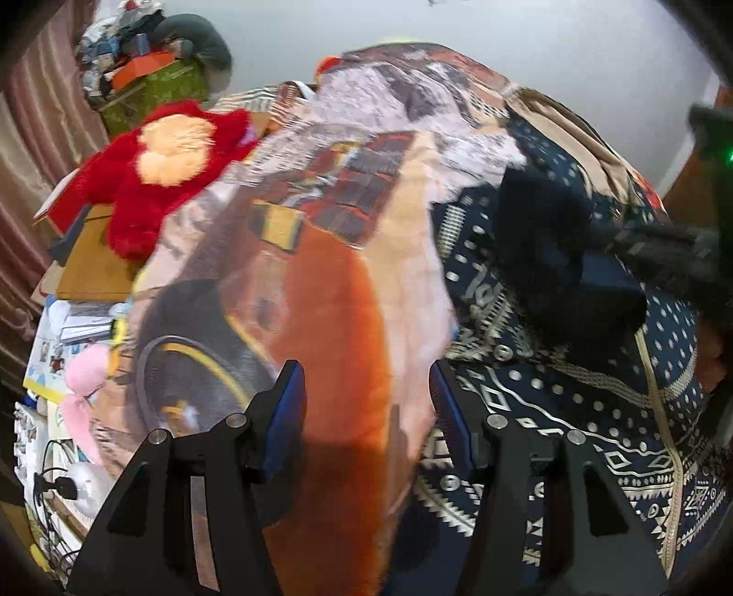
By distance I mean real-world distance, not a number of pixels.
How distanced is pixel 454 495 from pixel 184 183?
1.357ft

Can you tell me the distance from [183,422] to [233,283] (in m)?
0.090

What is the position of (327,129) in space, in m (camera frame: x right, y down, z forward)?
(-0.053, -0.217, 0.321)

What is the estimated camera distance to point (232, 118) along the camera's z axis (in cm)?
34.6

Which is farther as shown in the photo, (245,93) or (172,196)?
(245,93)

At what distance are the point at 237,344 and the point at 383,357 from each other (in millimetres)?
96

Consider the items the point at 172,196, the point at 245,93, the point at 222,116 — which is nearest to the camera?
the point at 172,196

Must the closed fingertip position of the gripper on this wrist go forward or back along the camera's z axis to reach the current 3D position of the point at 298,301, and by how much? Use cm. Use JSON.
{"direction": "forward", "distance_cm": 3.7}

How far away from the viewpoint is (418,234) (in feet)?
0.865

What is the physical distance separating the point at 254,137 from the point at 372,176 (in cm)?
26.0

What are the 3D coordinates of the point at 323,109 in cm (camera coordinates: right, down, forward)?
(-6.4, -27.0, 34.2)

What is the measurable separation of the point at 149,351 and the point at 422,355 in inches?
7.65

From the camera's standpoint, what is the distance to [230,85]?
3.476 feet

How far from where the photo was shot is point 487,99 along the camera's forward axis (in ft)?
1.413

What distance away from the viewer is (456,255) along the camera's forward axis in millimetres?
255

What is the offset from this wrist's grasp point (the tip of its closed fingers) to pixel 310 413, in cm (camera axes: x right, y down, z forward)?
(-3.2, 3.3, 1.9)

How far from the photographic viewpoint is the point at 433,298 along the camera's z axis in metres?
0.239

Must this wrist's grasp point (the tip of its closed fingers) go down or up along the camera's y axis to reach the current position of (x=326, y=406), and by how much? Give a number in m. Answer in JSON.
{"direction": "down", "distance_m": 0.030}

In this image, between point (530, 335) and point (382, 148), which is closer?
point (530, 335)

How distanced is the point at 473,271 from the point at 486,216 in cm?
7.0

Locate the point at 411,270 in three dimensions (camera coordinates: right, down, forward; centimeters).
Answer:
(3.8, -2.1, 24.0)

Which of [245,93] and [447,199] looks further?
[245,93]

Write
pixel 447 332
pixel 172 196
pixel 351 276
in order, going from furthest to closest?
1. pixel 172 196
2. pixel 447 332
3. pixel 351 276

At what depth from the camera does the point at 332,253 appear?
0.642ft

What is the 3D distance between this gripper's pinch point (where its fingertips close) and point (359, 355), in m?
0.049

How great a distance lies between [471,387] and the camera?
196mm

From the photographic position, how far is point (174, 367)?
133 millimetres
